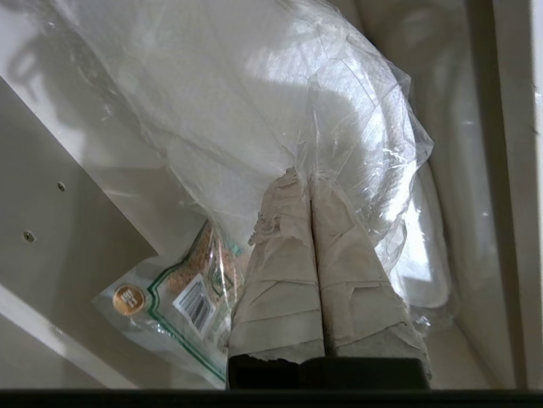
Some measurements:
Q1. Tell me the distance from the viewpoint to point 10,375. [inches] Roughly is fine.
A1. The depth is 8 inches.

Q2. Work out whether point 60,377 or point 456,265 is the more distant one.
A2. I think point 456,265.

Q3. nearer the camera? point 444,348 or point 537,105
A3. Closer: point 537,105

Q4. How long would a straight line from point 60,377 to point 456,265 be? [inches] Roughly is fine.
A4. Roughly 13 inches in a straight line.

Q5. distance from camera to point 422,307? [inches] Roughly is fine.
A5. Roughly 15 inches from the viewpoint.

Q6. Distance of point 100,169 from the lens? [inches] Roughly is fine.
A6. 12 inches from the camera.

